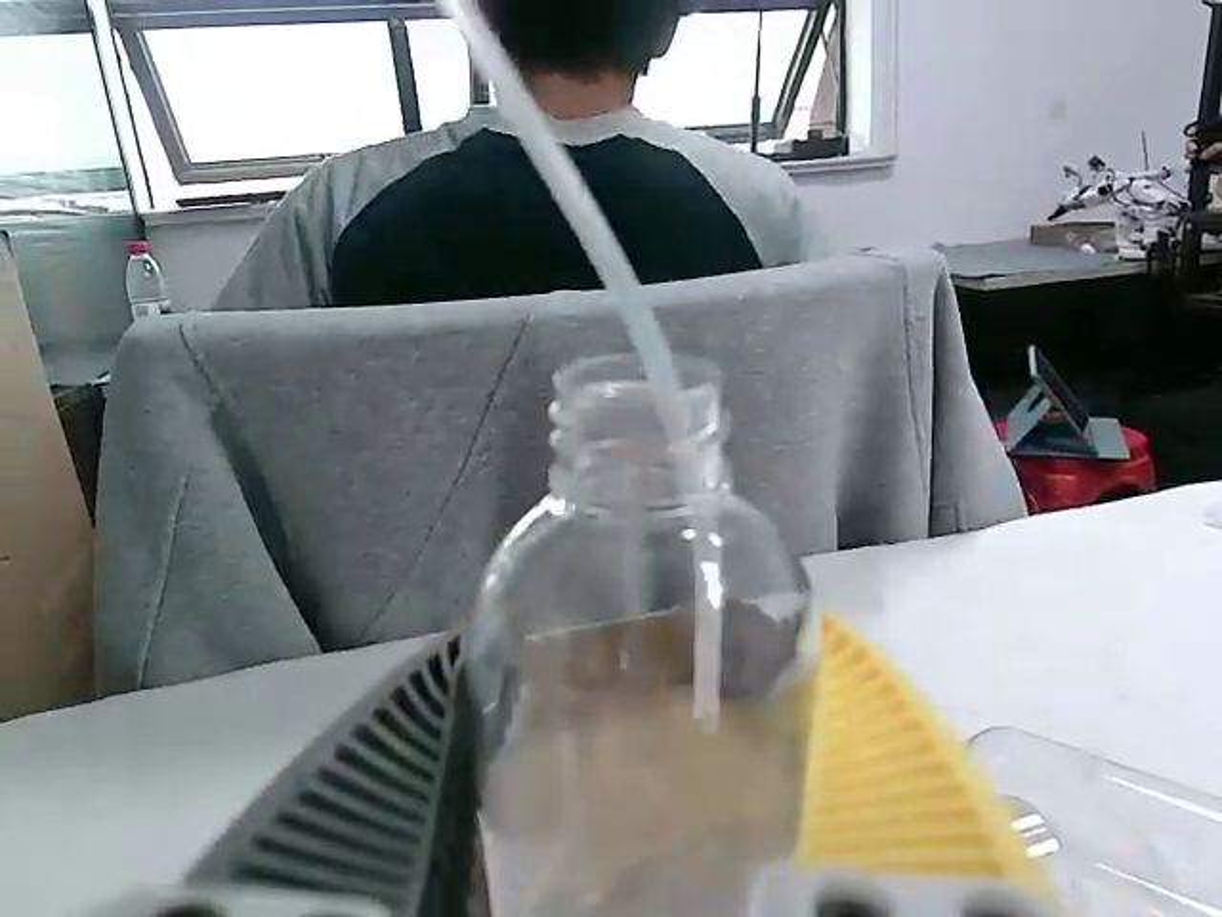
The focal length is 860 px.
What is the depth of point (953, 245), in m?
2.270
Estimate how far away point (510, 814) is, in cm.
10.0
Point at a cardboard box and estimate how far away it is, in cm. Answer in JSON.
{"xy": [35, 543], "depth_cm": 90.5}
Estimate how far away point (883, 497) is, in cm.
57.7
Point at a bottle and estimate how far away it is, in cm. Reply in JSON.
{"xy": [625, 807], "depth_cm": 9.5}
